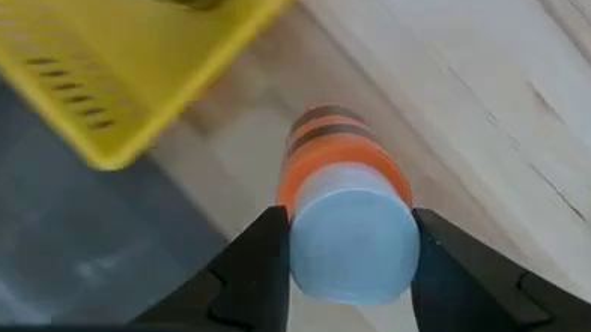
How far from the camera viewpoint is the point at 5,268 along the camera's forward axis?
26.2 centimetres

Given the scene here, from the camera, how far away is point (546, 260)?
0.759 feet

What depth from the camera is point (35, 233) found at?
0.26m

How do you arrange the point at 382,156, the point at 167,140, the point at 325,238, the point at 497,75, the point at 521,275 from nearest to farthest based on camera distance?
the point at 521,275 → the point at 325,238 → the point at 382,156 → the point at 497,75 → the point at 167,140

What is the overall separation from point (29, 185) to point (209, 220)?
0.313ft

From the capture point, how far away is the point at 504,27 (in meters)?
0.21

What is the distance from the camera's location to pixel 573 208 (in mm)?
225

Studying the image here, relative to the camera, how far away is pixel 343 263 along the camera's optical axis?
0.10 meters

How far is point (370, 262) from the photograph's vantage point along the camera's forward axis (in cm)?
9.7

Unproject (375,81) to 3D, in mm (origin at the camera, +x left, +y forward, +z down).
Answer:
(-37, 224, -39)

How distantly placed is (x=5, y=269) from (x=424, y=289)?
0.25 m

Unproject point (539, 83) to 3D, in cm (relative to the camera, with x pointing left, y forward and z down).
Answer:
(-11.1, 21.7, -3.7)

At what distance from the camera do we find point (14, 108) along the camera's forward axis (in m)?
0.24

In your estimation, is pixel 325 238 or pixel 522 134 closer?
pixel 325 238

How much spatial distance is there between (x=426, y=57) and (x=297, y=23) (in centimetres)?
6.1

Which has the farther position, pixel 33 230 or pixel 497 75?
pixel 33 230

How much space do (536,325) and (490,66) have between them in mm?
182

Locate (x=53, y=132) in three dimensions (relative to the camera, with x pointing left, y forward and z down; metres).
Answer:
(0.121, 0.246, -0.017)

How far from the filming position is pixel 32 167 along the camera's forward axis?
250 millimetres

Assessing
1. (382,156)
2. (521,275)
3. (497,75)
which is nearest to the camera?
(521,275)

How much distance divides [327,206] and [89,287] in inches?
8.10

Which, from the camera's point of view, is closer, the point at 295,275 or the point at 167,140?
the point at 295,275
